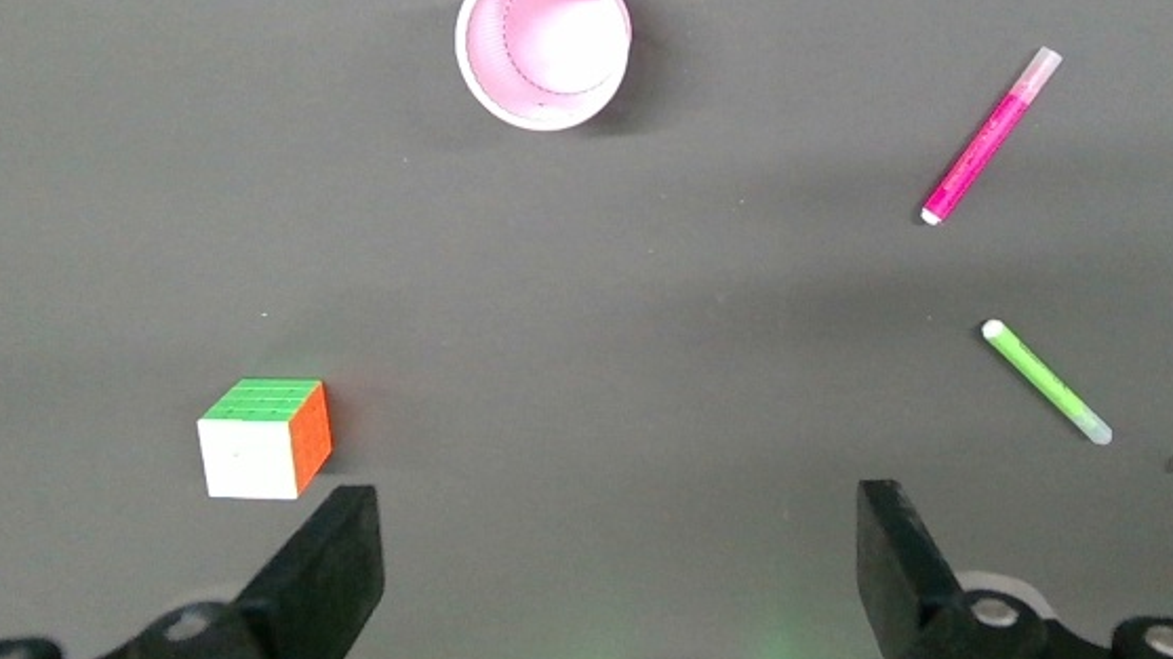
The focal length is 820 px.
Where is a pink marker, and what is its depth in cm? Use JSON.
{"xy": [1007, 114], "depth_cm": 52.8}
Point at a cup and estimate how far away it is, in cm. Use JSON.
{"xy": [544, 28], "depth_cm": 51.3}
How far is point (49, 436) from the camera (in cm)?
60.6
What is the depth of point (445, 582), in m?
0.646
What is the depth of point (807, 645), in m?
0.662
